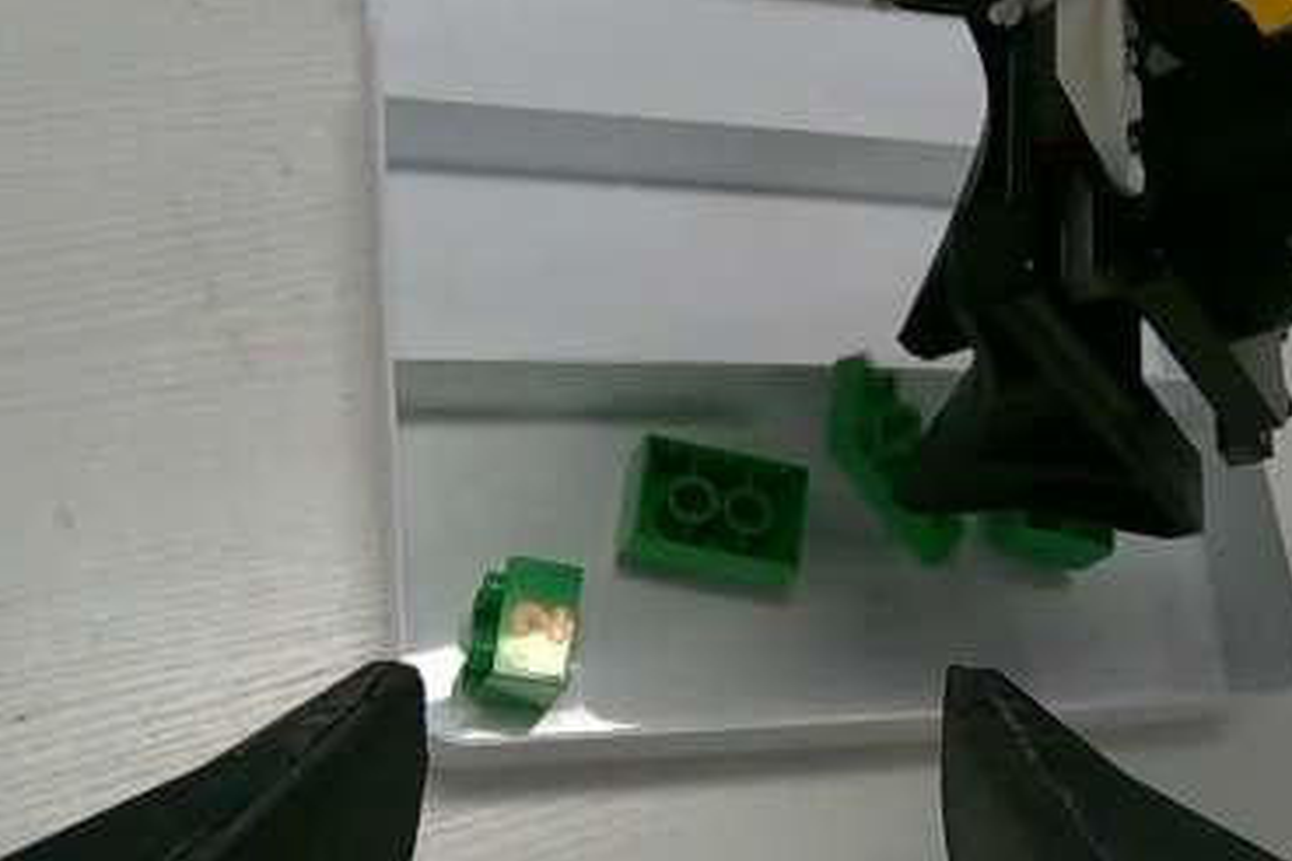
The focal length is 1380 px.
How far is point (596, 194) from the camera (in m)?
0.42
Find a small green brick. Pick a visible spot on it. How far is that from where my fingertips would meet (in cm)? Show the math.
Where the fingertips would meet: at (677, 696), depth ~ 14.9 cm
Small green brick: at (709, 512), depth ~ 37.2 cm
Ahead = object depth - fingertip depth = 37.2 - 14.9 = 22.3 cm
Right of the fingertips ~ 0.1 cm
Down from the fingertips ~ -2.5 cm
Distance = sqrt(ahead**2 + right**2 + down**2) = sqrt(22.3**2 + 0.1**2 + (-2.5)**2) = 22.4 cm
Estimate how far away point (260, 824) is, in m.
0.10
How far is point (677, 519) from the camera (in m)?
0.37
